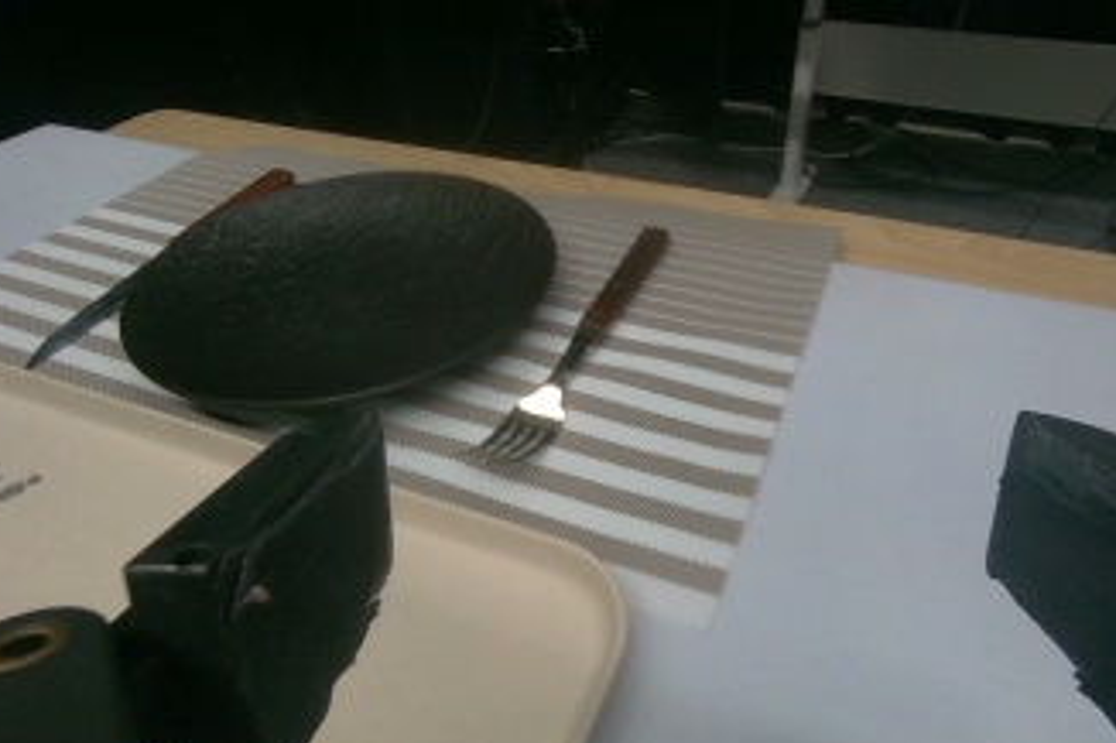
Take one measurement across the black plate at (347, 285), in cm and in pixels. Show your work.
Actual size ~ 20.1 cm
Edge pixels: (135, 358), (541, 223)
Apparent size = sqrt((541 - 135)**2 + (358 - 223)**2) = 428 px
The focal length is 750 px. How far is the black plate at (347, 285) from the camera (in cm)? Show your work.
Distance from the camera = focal length * actual size / apparent size = 750 * 20.1 / 428 = 35.2 cm
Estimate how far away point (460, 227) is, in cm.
41.6
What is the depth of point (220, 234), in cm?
40.5
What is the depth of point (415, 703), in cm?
22.4
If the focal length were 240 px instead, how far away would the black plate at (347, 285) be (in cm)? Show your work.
Distance from the camera = focal length * actual size / apparent size = 240 * 20.1 / 428 = 11.3 cm
